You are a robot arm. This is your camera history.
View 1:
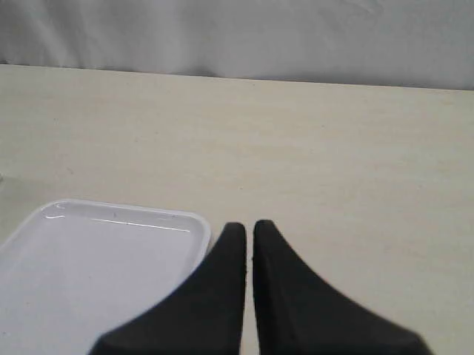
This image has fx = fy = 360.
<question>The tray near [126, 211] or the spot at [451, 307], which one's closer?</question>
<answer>Pretty sure it's the spot at [451, 307].</answer>
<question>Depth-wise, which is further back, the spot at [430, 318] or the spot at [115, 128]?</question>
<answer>The spot at [115, 128] is deeper.</answer>
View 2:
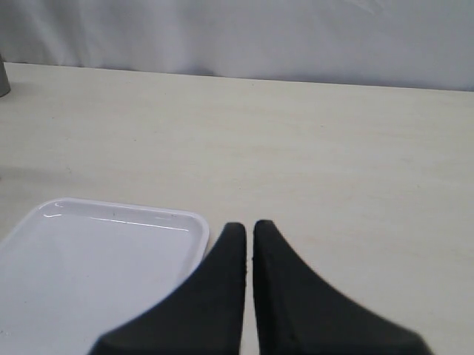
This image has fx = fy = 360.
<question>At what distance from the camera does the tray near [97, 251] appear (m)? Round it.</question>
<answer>That's 0.36 m.</answer>
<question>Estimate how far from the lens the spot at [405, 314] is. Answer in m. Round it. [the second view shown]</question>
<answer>Looks like 0.30 m.</answer>
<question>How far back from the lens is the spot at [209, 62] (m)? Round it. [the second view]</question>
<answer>The depth is 0.73 m.</answer>
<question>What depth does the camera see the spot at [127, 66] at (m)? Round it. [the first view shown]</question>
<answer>Its depth is about 0.78 m.</answer>
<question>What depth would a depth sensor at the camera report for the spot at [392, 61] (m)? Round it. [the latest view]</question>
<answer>Depth: 0.67 m.</answer>
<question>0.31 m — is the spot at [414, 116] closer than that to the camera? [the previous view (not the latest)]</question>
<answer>Nope.</answer>
